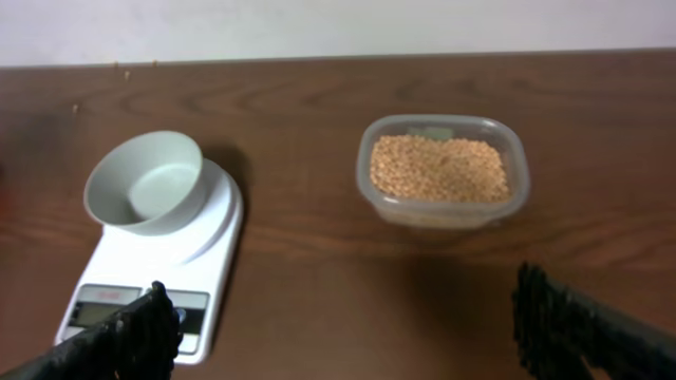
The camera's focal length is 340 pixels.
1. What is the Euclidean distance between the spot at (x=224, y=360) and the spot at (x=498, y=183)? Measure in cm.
approx 31.5 cm
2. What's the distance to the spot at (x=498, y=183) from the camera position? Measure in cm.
Its depth is about 34.1 cm.
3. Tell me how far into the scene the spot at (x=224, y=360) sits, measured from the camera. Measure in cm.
Close to 31.9 cm.
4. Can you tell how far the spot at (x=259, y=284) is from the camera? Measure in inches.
The depth is 14.1 in.
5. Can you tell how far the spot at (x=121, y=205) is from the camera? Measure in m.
Depth: 0.373 m.
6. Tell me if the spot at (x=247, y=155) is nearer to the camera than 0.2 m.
no
